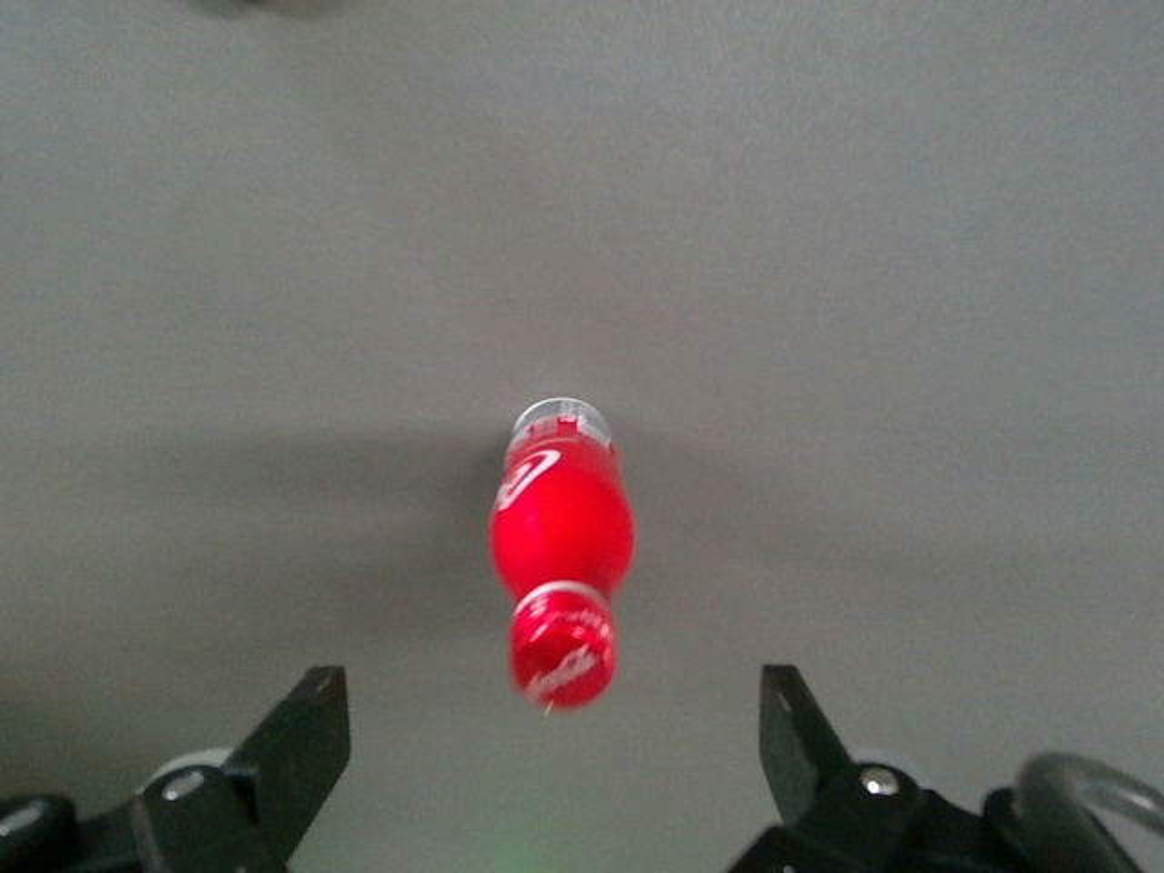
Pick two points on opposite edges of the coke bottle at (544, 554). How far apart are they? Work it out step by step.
True span ≈ 4.3 cm
Edge pixels: (491, 554), (632, 554)
Span in pixels = 632 - 491 = 141 px
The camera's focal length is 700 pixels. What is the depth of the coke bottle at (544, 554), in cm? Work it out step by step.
Depth = focal length × true span / span in pixels = 700 × 4.3 / 141 = 21.3 cm
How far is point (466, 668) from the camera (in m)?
0.38
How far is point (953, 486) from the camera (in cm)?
35.9
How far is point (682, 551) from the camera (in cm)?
36.3
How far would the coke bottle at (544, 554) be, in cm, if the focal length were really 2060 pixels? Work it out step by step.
Depth = focal length × true span / span in pixels = 2060 × 4.3 / 141 = 62.8 cm
